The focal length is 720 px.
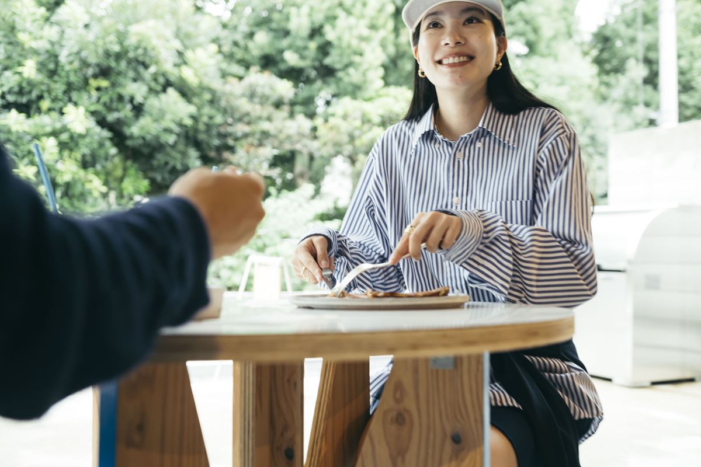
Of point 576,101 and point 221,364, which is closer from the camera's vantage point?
point 221,364

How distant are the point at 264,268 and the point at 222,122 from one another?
6.09 meters

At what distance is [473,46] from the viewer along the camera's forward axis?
1441mm

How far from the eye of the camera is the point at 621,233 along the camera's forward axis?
435 centimetres

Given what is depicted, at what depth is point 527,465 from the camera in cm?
110

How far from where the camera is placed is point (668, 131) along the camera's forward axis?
486 centimetres

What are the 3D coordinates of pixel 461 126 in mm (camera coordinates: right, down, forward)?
(236, -227, 1520)

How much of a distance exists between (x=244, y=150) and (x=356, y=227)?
6383 mm

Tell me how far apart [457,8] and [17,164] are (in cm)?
588

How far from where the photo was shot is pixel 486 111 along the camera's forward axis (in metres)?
1.46

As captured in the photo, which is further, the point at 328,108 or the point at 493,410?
the point at 328,108

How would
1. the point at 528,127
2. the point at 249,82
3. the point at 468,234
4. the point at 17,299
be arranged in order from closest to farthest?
1. the point at 17,299
2. the point at 468,234
3. the point at 528,127
4. the point at 249,82

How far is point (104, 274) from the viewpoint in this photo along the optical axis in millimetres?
410

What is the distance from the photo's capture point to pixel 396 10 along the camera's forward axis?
326 inches

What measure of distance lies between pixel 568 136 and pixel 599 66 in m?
7.97

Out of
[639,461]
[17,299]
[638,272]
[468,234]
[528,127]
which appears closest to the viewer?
[17,299]

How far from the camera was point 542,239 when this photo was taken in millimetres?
1198

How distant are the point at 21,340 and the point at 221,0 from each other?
7898 mm

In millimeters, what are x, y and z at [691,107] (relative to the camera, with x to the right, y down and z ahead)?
(3796, -1402, 7984)

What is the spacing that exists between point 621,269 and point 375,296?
3605 millimetres

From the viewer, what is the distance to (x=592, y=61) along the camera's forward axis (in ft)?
28.5

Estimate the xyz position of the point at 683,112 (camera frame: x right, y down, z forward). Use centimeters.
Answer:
(376, -137, 809)

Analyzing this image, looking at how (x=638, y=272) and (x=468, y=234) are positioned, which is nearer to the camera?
(x=468, y=234)
